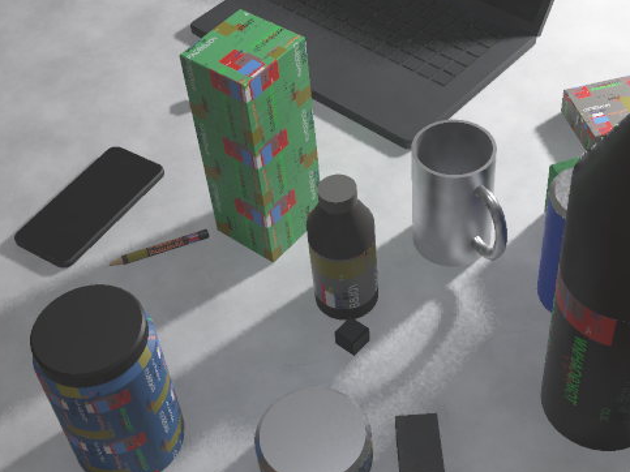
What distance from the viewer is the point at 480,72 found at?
1036 mm

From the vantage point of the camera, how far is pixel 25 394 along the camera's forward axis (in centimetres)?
83.1

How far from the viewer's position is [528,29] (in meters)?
1.07

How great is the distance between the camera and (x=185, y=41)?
1.13 meters

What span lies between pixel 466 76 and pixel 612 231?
0.47 m

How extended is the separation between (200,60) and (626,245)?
35.2cm

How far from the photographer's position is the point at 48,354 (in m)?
0.68

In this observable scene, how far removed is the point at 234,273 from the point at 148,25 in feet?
1.28

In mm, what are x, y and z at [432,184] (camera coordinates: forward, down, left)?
(819, -41, -94)

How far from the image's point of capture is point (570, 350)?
0.70 meters

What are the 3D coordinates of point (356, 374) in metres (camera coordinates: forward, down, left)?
(0.819, 0.110, -0.033)

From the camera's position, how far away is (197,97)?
0.81 meters

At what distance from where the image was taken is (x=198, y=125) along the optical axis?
835 mm

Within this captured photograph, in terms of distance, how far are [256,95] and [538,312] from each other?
11.49 inches

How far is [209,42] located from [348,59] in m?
0.30

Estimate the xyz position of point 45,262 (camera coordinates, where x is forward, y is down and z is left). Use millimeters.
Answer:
(925, 24, 242)

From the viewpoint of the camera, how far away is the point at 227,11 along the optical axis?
44.89 inches

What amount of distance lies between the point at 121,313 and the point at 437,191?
0.901 ft
